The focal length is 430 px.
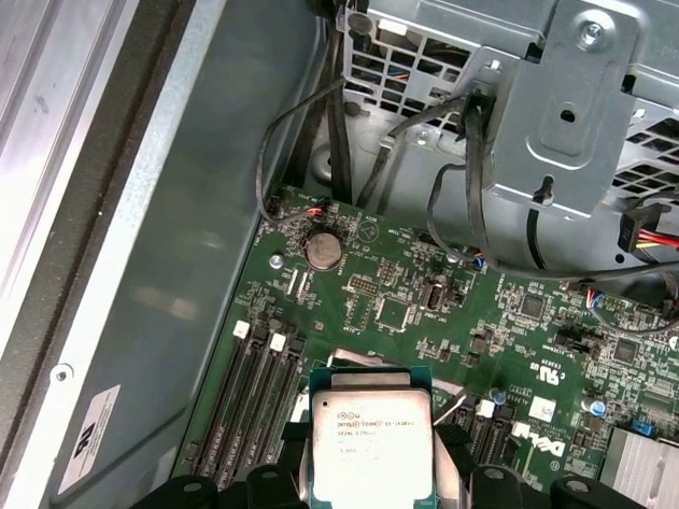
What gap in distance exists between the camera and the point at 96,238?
0.095 meters

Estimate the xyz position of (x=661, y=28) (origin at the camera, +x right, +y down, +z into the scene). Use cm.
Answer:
(12.8, -9.0, 16.9)

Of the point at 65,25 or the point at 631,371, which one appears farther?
the point at 65,25

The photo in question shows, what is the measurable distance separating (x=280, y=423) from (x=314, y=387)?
10.3 centimetres

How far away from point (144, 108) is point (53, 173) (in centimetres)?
20.8

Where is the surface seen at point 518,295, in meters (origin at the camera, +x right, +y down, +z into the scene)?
(0.102, 0.023, 0.241)

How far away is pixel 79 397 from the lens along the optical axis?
93 mm

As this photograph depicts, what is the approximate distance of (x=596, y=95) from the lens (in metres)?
0.166

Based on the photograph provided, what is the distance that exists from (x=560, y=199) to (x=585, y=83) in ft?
0.157

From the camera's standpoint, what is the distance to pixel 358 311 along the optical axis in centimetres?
24.1

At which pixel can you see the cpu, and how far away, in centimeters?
(371, 448), 14.1 centimeters

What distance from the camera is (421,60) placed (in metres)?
0.195

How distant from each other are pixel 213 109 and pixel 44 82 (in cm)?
20.4

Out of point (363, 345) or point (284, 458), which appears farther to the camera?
point (363, 345)

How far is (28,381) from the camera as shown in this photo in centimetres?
9.2

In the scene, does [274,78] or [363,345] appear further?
[363,345]

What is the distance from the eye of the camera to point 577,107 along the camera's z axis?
0.165m

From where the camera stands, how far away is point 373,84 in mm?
230
